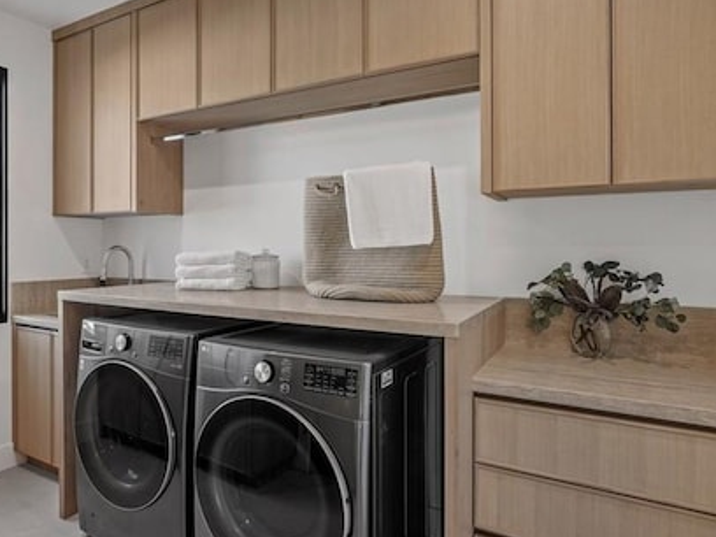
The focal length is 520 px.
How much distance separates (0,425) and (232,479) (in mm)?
1827

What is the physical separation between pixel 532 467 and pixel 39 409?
7.83 feet

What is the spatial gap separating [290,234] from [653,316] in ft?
4.87

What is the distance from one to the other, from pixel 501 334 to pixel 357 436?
2.62ft

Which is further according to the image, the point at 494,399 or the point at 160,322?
the point at 160,322

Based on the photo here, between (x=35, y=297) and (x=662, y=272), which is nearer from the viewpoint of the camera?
(x=662, y=272)

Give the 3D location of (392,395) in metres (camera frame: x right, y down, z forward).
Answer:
(0.09, 0.36, 1.49)

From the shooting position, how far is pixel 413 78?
198 cm

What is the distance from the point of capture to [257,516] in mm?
1591

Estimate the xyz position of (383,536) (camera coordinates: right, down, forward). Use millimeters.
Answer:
(62, 735, 1447)

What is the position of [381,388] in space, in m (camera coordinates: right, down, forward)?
(0.06, 0.33, 1.43)

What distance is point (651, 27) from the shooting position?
1.55 metres

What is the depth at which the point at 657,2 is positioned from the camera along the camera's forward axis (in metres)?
1.54

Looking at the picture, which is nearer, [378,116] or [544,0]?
[544,0]

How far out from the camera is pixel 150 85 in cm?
246

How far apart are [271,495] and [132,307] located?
3.28 feet

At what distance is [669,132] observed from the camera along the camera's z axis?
154cm

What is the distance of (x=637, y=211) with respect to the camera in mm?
1889

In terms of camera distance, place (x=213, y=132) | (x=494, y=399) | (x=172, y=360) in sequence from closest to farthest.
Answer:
(x=494, y=399) < (x=172, y=360) < (x=213, y=132)

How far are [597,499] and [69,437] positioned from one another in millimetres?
2036

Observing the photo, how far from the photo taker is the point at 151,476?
180cm

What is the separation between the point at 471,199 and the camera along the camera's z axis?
83.9 inches

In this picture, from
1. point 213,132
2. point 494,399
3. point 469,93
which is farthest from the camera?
point 213,132
